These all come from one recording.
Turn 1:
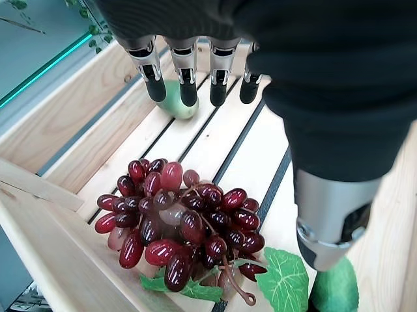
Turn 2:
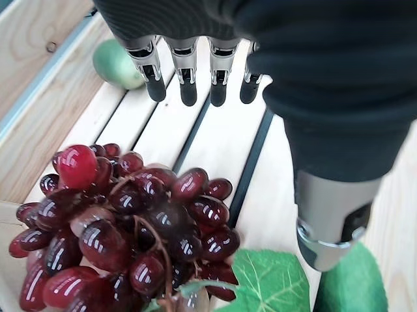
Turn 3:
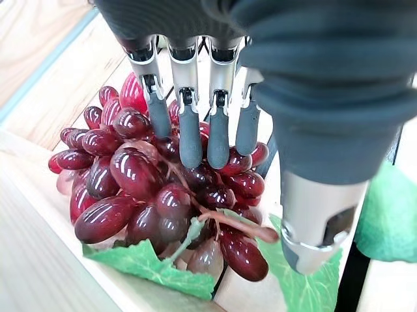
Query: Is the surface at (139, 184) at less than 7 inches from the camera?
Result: yes
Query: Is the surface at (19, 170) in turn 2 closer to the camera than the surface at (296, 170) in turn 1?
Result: no
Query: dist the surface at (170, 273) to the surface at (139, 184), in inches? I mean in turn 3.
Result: 1.9 inches
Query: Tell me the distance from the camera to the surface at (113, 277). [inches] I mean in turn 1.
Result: 6.9 inches
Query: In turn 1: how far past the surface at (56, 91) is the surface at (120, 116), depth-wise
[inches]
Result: 3.5 inches
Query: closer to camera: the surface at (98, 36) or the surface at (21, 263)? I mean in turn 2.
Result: the surface at (21, 263)
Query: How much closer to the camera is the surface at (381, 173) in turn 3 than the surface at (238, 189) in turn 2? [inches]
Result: 2.0 inches
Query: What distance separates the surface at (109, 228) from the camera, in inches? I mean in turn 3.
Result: 3.9 inches
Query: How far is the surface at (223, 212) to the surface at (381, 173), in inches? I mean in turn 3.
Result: 4.4 inches
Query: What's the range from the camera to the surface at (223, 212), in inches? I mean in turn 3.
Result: 4.5 inches
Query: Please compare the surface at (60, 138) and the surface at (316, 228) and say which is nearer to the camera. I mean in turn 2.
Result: the surface at (316, 228)
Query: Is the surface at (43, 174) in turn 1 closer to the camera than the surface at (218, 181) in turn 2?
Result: no
